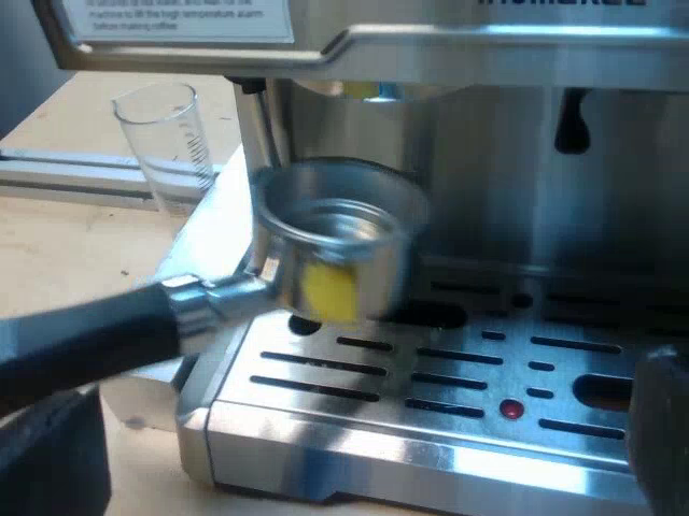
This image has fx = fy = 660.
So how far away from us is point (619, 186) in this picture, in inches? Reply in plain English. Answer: From where the picture was taken, point (619, 186) is about 12.5 inches away.
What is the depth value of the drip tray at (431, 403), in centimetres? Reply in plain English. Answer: In camera coordinates, the drip tray at (431, 403) has a depth of 30.9 centimetres.
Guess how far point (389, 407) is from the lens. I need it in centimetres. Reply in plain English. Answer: Along the camera's viewing axis, point (389, 407) is 30.8 centimetres out.
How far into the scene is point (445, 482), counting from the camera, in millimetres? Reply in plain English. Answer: Point (445, 482) is at a depth of 292 millimetres.
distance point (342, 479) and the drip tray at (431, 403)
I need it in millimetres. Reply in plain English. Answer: The distance separating point (342, 479) and the drip tray at (431, 403) is roughly 55 millimetres.
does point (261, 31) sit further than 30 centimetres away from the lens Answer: No
